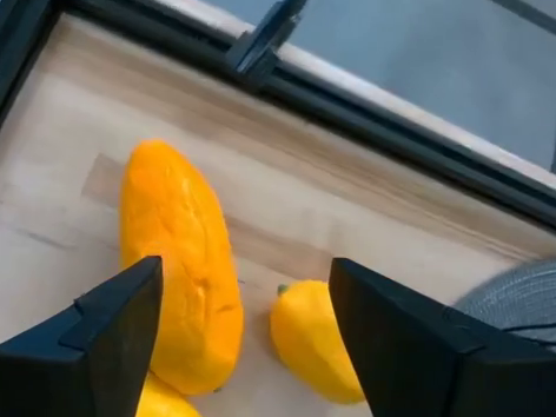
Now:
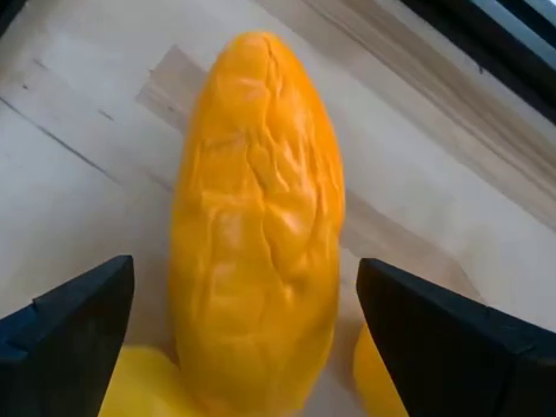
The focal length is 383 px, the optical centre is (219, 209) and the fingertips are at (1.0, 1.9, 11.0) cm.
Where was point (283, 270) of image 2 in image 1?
[194, 278]
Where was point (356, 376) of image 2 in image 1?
[276, 343]
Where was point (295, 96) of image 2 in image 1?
[178, 173]
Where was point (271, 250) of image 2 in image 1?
[184, 268]
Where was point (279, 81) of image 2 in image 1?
[167, 169]
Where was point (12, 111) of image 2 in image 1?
out of view
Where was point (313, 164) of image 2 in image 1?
[197, 209]
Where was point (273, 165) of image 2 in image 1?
[174, 217]
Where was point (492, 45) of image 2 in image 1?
[307, 110]
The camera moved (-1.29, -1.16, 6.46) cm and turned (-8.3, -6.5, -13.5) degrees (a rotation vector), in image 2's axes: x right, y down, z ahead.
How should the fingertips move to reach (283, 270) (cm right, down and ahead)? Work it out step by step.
Same point in image 1: (194, 278)
Lens distortion: small
Corrected for the turn = (194, 278) rotated by (8.3, 6.5, 13.5) degrees = (229, 220)
Disparity in x = 229 - 283 = -54 px
Pixels from centre = 229 - 219 = 10 px
Depth = (focal length * move right - pixels from centre * move ahead) / disparity = (383 * (-1.29) - 10 * 6.46) / (-54) = (-494.07 - 64.6) / (-54) = -558.67 / (-54) = 10.3 cm
Right of the camera = (x - centre x) * depth / focal length = (283 - 219) * 10.3 / 383 = 1.7 cm
Down from the camera = (y - centre y) * depth / focal length = (270 - 209) * 10.3 / 383 = 1.6 cm
Offset = (right, down, depth) - fingertips = (1.7, 1.6, 10.3) - (1.0, 1.9, 11.0) = (0.7, -0.3, -0.7) cm
Between the fingers? yes
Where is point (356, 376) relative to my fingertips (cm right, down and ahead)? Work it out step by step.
Same point in image 1: (276, 343)
Lens distortion: small
Corrected for the turn = (276, 343) rotated by (8.3, 6.5, 13.5) degrees = (292, 300)
Disparity in y = 300 - 376 = -76 px
Pixels from centre = 300 - 209 = 91 px
Depth = (focal length * move down - pixels from centre * move ahead) / disparity = (383 * (-1.16) - 91 * 6.46) / (-76) = (-444.28 - 587.86) / (-76) = -1032.14 / (-76) = 13.6 cm
Right of the camera = (x - centre x) * depth / focal length = (356 - 219) * 13.6 / 383 = 4.9 cm
Down from the camera = (y - centre y) * depth / focal length = (376 - 209) * 13.6 / 383 = 5.9 cm
Offset = (right, down, depth) - fingertips = (4.9, 5.9, 13.6) - (1.0, 1.9, 11.0) = (3.9, 4.0, 2.6) cm
Between the fingers? no
